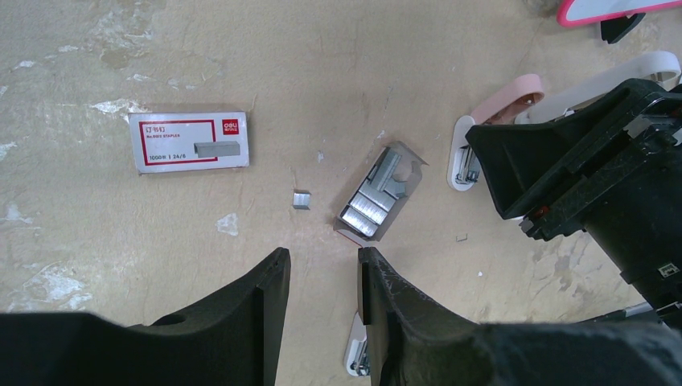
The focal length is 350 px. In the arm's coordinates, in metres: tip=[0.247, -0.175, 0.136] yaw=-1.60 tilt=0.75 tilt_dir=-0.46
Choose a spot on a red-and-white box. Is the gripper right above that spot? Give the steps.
Red-and-white box: at (195, 141)
Spot straight below the gripper: (276, 203)
Error right in the picture ≈ -0.054 m
Error up in the picture ≈ 0.047 m
Picture right, in the arm's axes = (cos(yaw), sin(yaw)) = (cos(-1.60), sin(-1.60)) = (-0.029, -1.000)
Picture up, in the arm's axes = (-sin(yaw), cos(yaw)) = (1.000, -0.029)
Move = error right · picture right + error up · picture up = -0.054 · (-0.029, -1.000) + 0.047 · (1.000, -0.029) = (0.049, 0.053) m
Goal = tip + move = (0.247, -0.175) + (0.049, 0.053) = (0.296, -0.122) m
Distance to move = √(0.049² + 0.053²) = 0.072 m
Lined up (within 0.02 m)? 0.072 ≥ 0.02, so no
